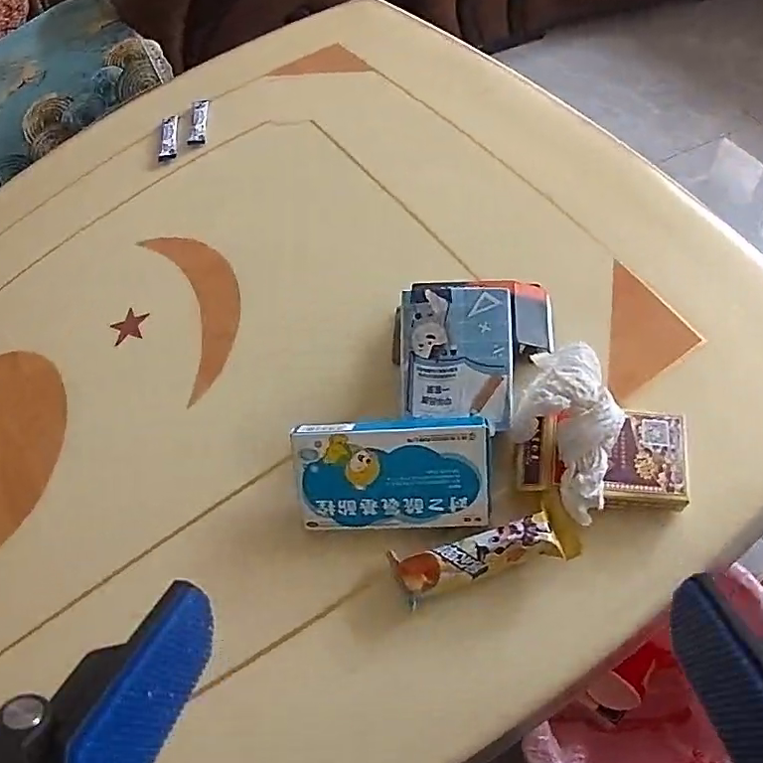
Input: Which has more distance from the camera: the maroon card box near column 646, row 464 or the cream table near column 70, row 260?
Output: The cream table
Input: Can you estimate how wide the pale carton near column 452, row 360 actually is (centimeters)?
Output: 6.4 centimeters
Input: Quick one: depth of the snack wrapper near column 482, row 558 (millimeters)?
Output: 327 millimeters
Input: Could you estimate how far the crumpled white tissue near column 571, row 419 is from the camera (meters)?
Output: 0.332 meters
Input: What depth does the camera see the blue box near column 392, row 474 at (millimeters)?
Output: 338 millimeters
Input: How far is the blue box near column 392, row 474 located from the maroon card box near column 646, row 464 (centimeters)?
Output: 14.8 centimeters
